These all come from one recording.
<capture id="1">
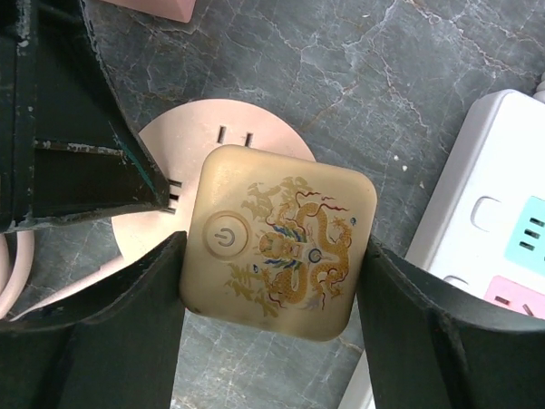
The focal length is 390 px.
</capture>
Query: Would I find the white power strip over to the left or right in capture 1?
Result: right
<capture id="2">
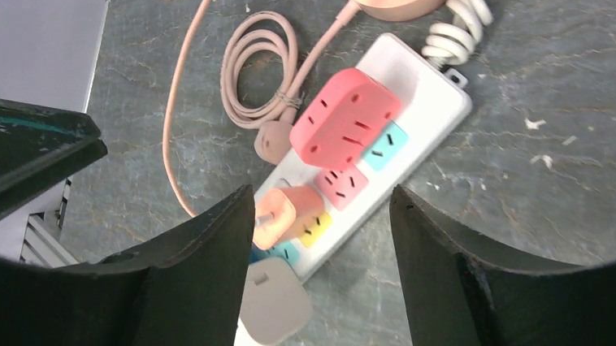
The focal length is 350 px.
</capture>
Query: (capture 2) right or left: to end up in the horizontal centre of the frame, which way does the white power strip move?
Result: left
